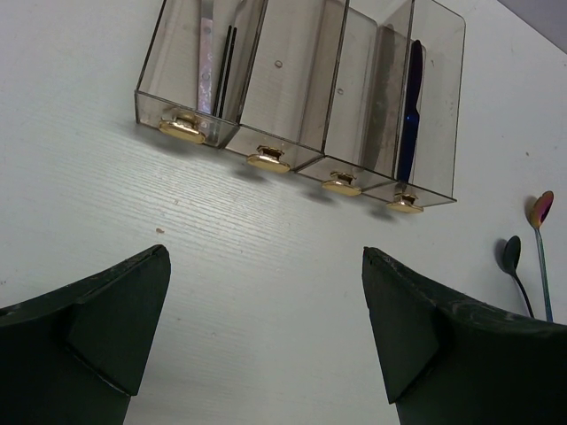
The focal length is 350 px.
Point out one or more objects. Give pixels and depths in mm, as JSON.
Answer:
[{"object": "blue knife", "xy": [409, 116], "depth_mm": 429}, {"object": "bins", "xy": [283, 146], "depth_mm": 300}, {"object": "tabletop", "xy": [222, 240], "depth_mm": 328}, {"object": "fork", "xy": [205, 62], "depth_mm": 328}]

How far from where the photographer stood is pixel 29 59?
28.5 cm

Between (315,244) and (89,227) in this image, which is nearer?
(89,227)

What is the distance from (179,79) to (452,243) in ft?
1.211

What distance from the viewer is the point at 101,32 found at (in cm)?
30.8

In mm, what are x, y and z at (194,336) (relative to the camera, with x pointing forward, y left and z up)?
(308, 73, -108)

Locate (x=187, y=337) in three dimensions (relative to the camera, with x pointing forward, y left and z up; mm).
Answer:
(306, 79, -108)

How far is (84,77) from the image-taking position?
298mm

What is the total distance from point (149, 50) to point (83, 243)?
0.595 feet

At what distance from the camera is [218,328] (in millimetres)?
317

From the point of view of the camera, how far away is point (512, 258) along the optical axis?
17.84 inches

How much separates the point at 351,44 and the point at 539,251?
393 mm

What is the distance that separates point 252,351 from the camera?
32.6 cm

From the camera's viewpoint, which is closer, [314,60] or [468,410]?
[468,410]

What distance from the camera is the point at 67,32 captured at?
11.71 inches

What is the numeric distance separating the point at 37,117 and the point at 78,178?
59 millimetres

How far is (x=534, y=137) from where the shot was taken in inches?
20.54

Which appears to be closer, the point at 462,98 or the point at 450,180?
the point at 450,180
